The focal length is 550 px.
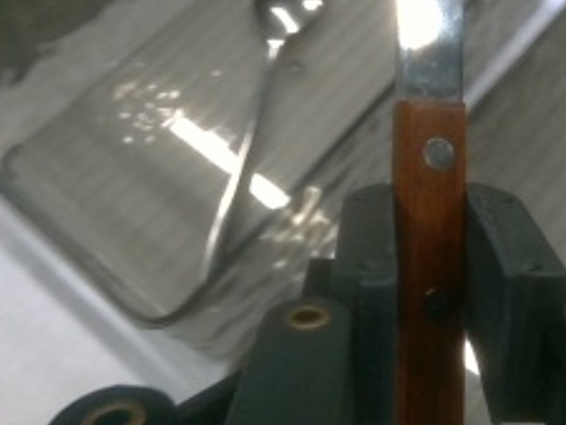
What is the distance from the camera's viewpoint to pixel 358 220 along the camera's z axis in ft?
0.270

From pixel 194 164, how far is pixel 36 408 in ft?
0.382

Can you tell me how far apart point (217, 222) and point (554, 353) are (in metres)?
0.199

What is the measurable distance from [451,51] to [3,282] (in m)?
0.231

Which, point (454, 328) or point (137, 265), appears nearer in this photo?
point (454, 328)

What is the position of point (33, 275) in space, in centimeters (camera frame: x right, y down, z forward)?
(-10.4, 2.6, 25.6)

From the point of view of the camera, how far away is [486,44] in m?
0.269

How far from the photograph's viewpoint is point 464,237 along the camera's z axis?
0.274ft

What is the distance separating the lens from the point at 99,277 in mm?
251

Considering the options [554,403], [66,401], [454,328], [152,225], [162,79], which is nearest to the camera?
[554,403]

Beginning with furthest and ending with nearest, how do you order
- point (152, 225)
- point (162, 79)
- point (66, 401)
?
point (162, 79)
point (152, 225)
point (66, 401)

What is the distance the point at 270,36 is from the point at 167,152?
3.22 inches

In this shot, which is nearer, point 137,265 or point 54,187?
point 137,265

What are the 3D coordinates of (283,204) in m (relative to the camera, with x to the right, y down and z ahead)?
(0.001, -0.004, 0.251)

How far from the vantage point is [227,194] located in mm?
257

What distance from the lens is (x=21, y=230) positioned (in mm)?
266

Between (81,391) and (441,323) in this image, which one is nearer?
(441,323)

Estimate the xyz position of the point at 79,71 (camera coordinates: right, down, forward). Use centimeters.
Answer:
(-10.1, -7.2, 29.6)

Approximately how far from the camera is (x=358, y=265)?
0.230 ft

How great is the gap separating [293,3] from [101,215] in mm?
147

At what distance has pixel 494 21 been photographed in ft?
0.900

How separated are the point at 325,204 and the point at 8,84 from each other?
0.572ft

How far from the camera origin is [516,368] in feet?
0.217
